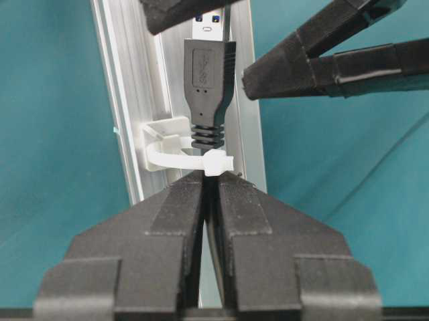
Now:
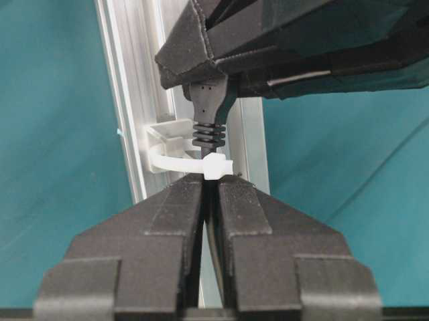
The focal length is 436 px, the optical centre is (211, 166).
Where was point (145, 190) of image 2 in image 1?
[141, 189]
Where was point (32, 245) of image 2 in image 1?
[28, 244]
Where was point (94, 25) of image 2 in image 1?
[91, 23]
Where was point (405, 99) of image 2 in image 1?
[405, 99]
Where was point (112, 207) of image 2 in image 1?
[109, 207]
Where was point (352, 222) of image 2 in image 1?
[351, 221]
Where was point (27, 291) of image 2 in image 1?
[24, 291]
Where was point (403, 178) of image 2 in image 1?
[403, 178]
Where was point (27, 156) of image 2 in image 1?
[23, 155]
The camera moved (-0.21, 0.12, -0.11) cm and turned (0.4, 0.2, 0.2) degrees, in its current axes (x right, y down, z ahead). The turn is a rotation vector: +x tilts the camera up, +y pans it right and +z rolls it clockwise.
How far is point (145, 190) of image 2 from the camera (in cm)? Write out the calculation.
In image 1: (141, 189)
Lens distortion: small
Corrected for the turn = (141, 189) rotated by (-0.4, -0.2, -0.2) degrees = (139, 192)
Shift in x = 139 - 145 = -6 px, too small to triangulate
Depth ≈ 17.7 cm
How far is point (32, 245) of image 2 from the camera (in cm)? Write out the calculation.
In image 1: (28, 244)
Lens distortion: small
Corrected for the turn = (28, 244) rotated by (-0.4, -0.2, -0.2) degrees = (26, 248)
Shift in x = 26 - 32 = -6 px, too small to triangulate
Depth ≈ 19.5 cm
